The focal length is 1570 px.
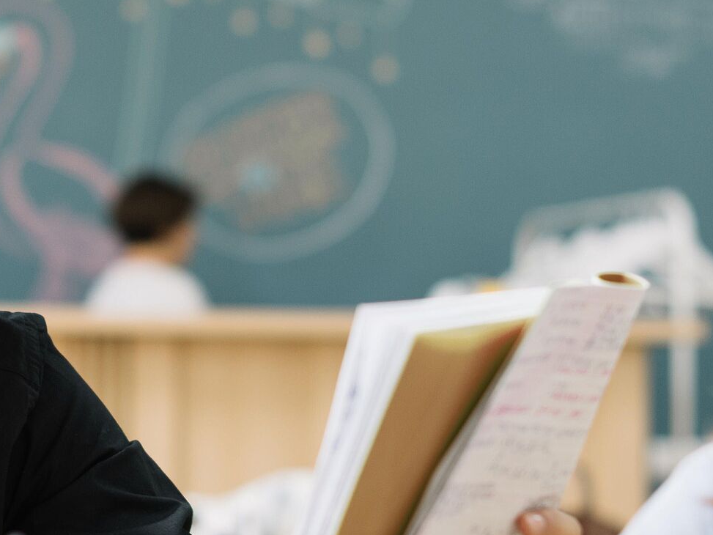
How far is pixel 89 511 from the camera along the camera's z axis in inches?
54.1

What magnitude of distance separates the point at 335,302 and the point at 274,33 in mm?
961

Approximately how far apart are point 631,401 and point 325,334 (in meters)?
0.82

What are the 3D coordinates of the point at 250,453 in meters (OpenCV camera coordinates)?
(-0.26, 0.46, 3.91)

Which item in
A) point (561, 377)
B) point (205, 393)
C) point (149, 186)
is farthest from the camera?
point (149, 186)

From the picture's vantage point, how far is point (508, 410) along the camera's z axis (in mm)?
925

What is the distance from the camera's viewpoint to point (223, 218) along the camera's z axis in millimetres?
5409

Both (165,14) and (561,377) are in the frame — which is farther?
(165,14)

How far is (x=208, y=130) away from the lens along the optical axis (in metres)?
5.40

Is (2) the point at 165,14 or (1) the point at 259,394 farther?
(2) the point at 165,14

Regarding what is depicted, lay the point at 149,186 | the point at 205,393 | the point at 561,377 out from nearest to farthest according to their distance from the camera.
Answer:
the point at 561,377, the point at 205,393, the point at 149,186

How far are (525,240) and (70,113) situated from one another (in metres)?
1.66

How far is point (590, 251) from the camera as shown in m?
5.25

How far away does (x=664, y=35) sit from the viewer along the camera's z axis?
585 centimetres

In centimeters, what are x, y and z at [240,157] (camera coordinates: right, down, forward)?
(-40, -38, 543)

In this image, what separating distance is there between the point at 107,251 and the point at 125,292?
0.41 m

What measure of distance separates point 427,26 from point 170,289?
143 centimetres

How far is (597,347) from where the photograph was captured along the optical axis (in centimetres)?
97

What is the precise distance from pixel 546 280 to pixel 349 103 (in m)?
0.91

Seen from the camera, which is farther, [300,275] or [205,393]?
[300,275]

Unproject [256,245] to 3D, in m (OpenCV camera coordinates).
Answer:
(-0.34, -0.08, 5.43)

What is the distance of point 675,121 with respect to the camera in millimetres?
5859

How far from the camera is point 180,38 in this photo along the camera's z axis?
17.7 feet
